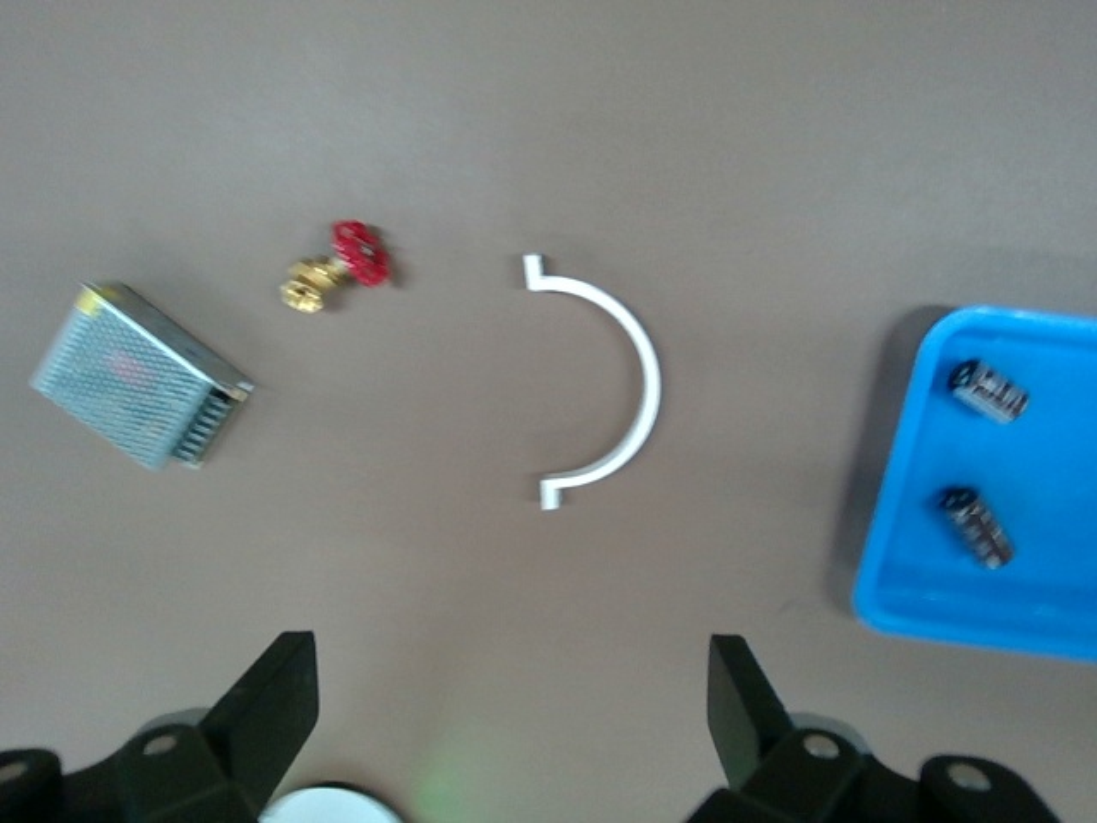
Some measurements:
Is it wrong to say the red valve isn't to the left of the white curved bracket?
yes
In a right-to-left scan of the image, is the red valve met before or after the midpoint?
after
